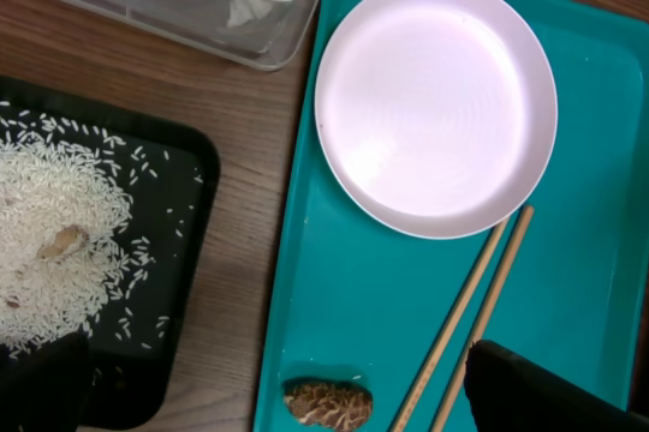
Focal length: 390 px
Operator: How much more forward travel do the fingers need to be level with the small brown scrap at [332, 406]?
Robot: about 10.9 centimeters
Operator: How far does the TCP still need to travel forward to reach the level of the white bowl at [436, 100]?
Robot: about 23.2 centimeters
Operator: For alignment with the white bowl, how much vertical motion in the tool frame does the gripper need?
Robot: up by 2.2 centimeters
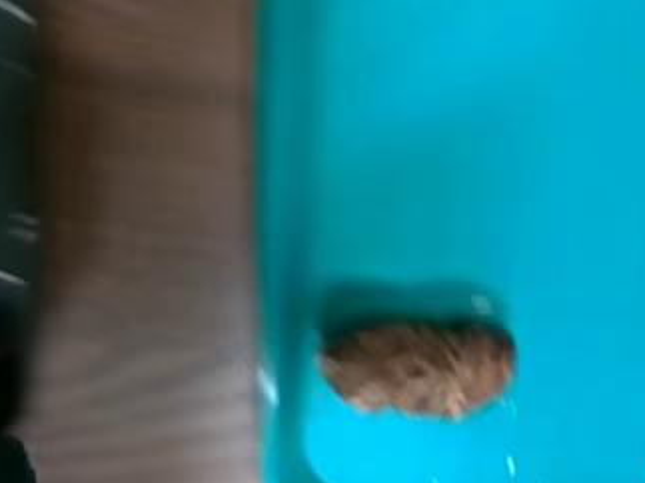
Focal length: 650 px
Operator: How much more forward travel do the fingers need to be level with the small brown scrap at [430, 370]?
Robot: about 9.3 centimeters
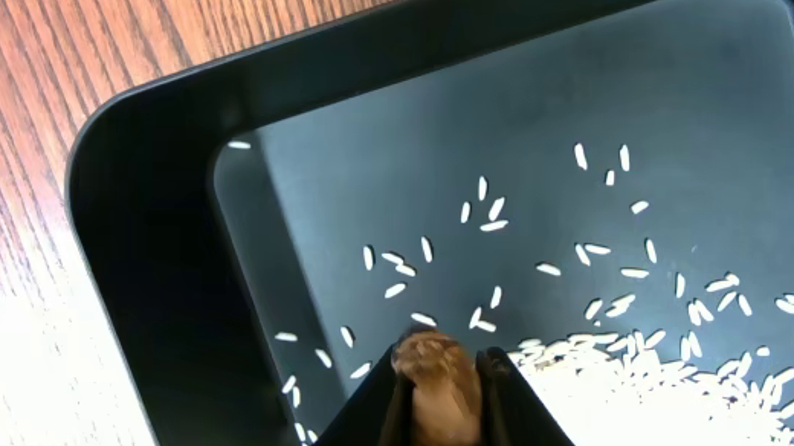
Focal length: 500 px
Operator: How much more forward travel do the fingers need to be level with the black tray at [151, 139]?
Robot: about 4.8 centimeters
